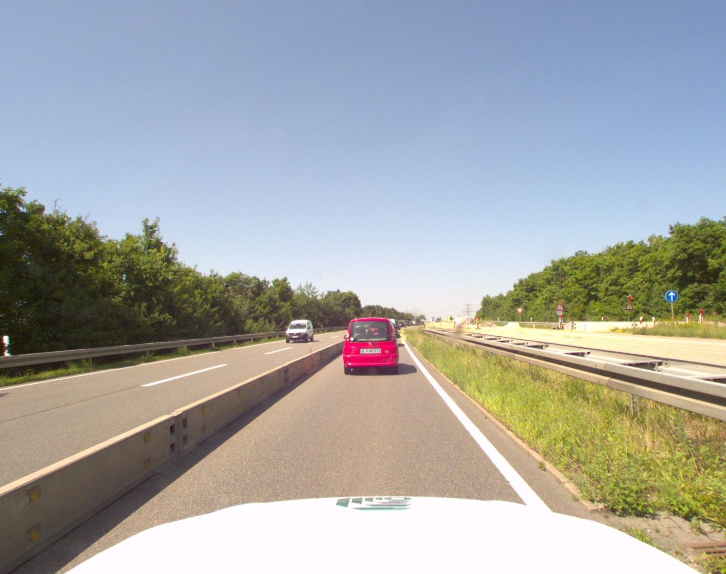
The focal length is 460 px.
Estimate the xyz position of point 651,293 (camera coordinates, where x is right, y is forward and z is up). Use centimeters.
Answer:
(2807, 4489, -73)

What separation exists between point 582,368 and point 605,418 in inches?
52.2

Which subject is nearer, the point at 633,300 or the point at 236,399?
the point at 236,399

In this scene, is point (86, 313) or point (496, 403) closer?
point (496, 403)

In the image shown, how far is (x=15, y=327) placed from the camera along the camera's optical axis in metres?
16.7

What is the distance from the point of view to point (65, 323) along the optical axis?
59.5ft

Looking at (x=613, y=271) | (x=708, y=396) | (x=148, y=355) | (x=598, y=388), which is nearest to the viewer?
(x=708, y=396)

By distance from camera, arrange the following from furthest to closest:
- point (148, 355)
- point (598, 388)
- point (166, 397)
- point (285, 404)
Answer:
point (148, 355), point (166, 397), point (285, 404), point (598, 388)

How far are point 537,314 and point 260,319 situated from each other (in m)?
46.1

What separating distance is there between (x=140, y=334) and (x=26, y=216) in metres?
7.11

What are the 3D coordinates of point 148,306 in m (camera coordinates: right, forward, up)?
(-11.99, 26.04, -1.15)

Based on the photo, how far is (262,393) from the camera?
8.57 metres

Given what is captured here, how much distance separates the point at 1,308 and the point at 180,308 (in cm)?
1231

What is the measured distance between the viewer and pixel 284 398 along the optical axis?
30.6ft

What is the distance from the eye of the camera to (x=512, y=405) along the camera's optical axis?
21.1 ft

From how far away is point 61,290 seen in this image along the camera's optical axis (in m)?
18.9

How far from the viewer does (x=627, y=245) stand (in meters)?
62.4

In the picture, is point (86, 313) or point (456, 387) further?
point (86, 313)

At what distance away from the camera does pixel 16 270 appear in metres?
17.4

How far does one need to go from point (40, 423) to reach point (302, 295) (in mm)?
66471

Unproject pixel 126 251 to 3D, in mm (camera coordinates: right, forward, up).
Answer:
(-12382, 24566, 1761)

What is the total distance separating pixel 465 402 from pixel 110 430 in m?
5.79

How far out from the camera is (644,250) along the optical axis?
53604 millimetres
